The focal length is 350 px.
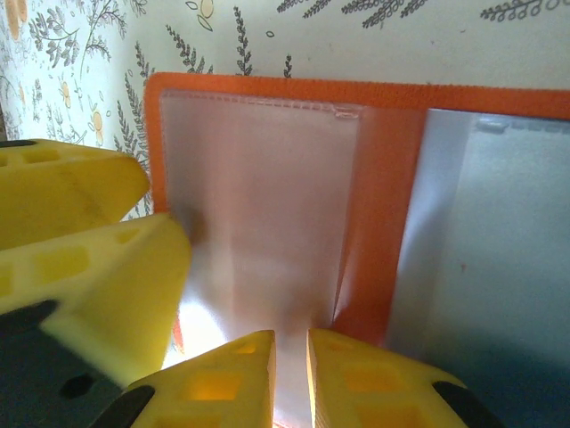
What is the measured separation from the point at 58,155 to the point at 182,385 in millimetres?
89

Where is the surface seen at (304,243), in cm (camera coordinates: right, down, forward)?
(0.4, 0.8, 8.9)

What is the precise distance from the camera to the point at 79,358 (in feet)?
0.214

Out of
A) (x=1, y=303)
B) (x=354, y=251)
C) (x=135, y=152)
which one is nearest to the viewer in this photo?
(x=1, y=303)

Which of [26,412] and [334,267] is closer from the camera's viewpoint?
[26,412]

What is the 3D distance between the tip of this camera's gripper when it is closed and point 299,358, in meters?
0.010

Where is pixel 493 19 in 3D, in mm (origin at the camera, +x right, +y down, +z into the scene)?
(38, -35, 63)

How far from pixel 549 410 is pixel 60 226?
13.8 cm

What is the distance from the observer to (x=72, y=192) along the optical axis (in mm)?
112

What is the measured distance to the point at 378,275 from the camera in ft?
0.267

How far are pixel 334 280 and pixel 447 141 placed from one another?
0.137 feet

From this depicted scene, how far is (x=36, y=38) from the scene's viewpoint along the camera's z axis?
262mm

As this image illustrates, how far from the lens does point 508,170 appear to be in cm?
6.2

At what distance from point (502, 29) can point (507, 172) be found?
0.085 ft

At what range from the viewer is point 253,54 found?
0.107m

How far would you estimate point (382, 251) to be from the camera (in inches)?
3.13

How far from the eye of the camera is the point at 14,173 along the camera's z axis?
0.100 metres

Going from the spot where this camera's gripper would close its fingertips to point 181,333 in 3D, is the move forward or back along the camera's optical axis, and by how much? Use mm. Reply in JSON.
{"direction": "forward", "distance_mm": 31}

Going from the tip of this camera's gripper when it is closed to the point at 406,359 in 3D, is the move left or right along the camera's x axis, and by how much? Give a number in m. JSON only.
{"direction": "right", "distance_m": 0.024}

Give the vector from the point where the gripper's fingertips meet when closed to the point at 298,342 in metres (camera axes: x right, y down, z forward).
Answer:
(0.002, 0.001, 0.006)

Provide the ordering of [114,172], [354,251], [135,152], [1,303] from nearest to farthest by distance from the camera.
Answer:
[1,303] → [354,251] → [114,172] → [135,152]

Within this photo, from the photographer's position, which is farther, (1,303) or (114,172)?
(114,172)

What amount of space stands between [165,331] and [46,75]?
27.1 cm

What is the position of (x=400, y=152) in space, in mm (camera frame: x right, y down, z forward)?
(24, -13, 72)

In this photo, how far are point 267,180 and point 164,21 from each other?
94mm

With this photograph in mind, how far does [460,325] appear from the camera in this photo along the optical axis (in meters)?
0.072

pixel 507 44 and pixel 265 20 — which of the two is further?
pixel 265 20
